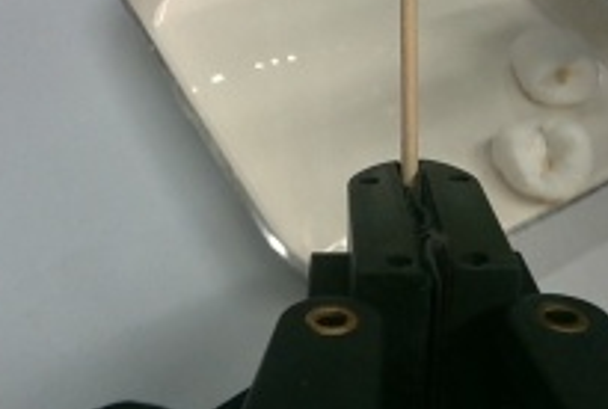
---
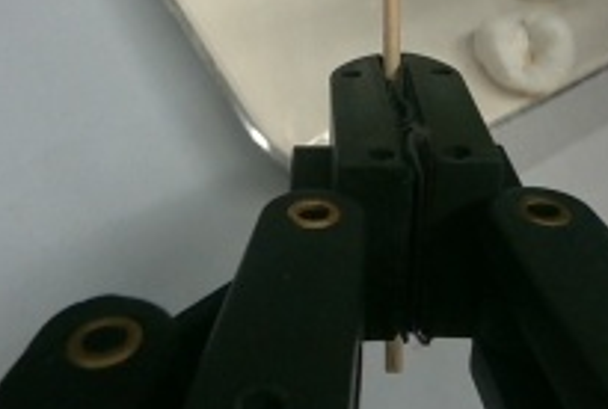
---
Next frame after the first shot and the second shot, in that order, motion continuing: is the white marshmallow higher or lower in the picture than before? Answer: higher
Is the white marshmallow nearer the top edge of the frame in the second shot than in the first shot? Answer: yes
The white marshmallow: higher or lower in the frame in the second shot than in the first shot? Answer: higher
